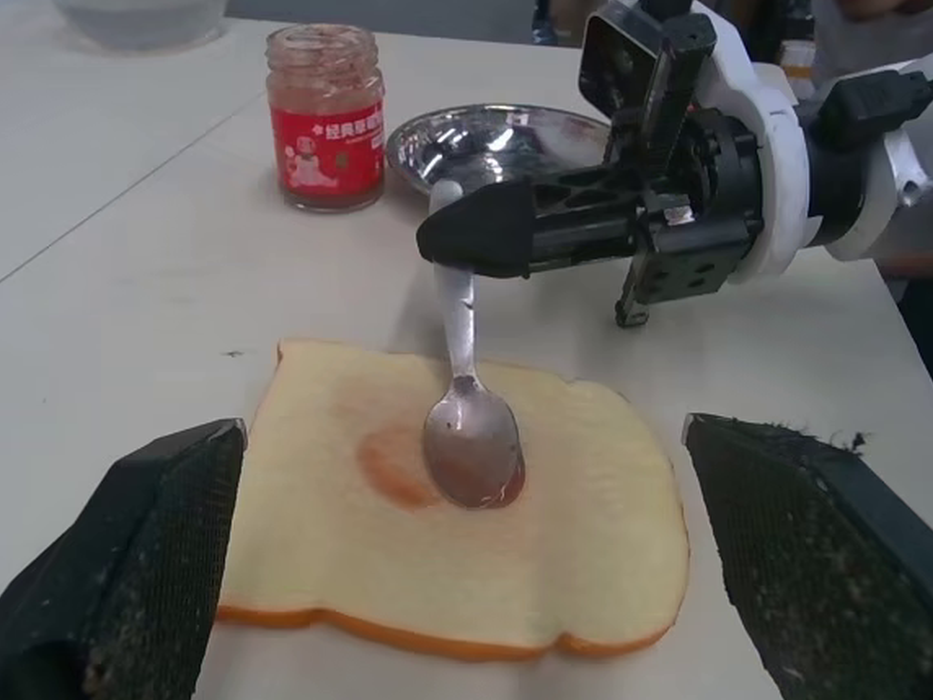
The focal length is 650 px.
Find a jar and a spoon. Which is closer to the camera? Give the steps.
Jar: pixel (325, 87), depth ≈ 30.1 cm
Spoon: pixel (470, 438), depth ≈ 19.6 cm
Compare the depths: 19.6 < 30.1
Closer to the camera: spoon
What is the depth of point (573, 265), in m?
0.214
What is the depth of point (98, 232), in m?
0.328
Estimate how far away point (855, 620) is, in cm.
6.5
